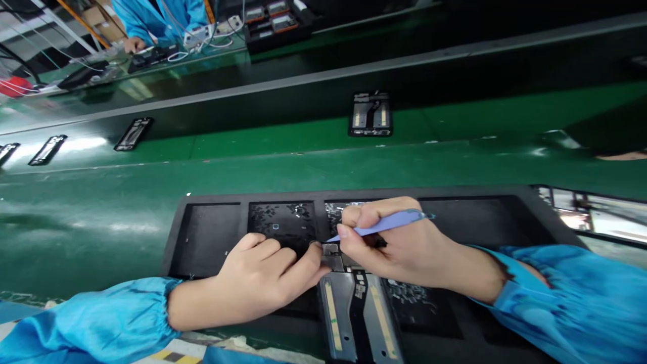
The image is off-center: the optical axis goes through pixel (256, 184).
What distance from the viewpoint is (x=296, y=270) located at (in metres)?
0.157

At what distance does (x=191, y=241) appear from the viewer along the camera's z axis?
0.916 ft

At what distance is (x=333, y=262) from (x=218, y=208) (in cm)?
20.6

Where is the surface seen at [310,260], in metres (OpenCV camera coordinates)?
(0.055, 0.103, 0.164)

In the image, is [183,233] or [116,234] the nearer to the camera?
[183,233]

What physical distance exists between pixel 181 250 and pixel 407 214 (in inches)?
12.24

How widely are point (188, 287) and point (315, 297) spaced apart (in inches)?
6.00

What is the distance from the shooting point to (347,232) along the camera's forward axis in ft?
0.498

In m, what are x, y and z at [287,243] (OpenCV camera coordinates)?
(0.048, 0.119, 0.245)

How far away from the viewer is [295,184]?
29.3cm

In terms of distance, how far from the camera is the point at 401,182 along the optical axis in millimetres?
255

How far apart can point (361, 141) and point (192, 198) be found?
1.172ft

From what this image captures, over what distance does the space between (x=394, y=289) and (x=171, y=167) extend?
481mm

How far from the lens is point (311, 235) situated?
241 millimetres

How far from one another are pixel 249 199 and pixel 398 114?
0.379m

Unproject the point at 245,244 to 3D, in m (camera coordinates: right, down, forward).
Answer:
(-0.013, 0.090, 0.185)

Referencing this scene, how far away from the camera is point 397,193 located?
22.9 cm

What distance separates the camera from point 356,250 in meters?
0.141

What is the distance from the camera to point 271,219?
0.266 m
